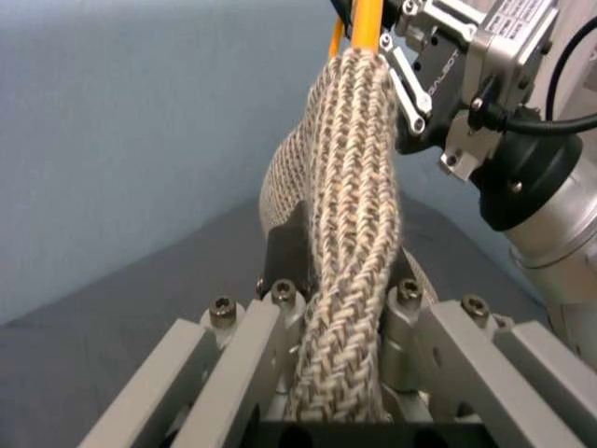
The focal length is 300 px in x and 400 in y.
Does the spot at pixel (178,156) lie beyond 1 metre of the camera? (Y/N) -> N
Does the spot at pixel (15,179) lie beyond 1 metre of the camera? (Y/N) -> N
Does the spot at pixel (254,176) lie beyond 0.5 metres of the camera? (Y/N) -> Y
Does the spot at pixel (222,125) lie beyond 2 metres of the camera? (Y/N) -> N
